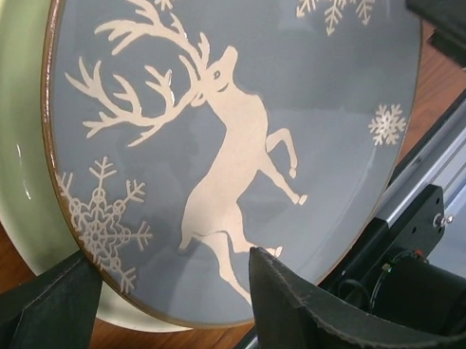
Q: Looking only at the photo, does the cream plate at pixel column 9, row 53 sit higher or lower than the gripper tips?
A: Higher.
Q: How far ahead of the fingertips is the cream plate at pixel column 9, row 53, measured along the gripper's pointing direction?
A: Around 25mm.
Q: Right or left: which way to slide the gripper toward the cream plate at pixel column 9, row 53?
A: Left.
